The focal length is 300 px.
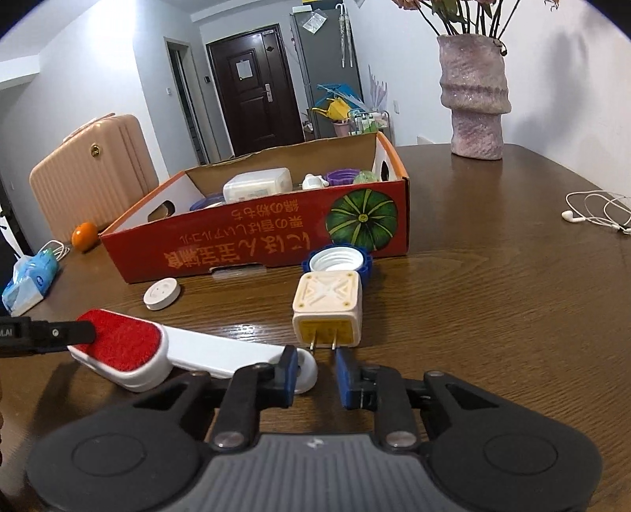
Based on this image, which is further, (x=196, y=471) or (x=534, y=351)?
(x=534, y=351)

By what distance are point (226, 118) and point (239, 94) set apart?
0.453 metres

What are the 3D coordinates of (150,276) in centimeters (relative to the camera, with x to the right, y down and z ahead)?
(-19.1, -0.6, 30.0)

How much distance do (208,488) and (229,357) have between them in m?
0.128

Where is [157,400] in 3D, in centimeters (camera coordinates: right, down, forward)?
(-5.1, 3.8, 7.8)

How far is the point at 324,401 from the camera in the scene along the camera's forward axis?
15.8 cm

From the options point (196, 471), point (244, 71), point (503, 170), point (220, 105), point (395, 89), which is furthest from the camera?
point (220, 105)

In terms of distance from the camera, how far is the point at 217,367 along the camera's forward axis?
163 mm

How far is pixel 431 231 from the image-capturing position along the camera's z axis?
0.920 ft

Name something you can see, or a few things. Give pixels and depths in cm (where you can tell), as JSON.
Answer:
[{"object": "red cardboard box", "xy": [276, 240], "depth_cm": 25.3}, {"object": "pink-grey vase", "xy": [475, 94], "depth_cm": 37.0}, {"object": "cream plug adapter", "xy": [327, 307], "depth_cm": 17.2}, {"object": "tissue pack", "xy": [28, 284]}, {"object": "pink suitcase", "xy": [90, 173], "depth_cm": 44.3}, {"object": "blue-rimmed white cap", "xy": [335, 261], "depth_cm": 22.7}]

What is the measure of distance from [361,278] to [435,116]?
1224 mm

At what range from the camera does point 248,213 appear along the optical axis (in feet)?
0.778

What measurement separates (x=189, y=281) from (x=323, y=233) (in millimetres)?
150

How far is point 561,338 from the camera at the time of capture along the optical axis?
0.148 meters

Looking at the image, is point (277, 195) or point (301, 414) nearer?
point (301, 414)

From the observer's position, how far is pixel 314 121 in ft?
9.159

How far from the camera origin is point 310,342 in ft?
0.604

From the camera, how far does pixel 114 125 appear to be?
16.75 inches
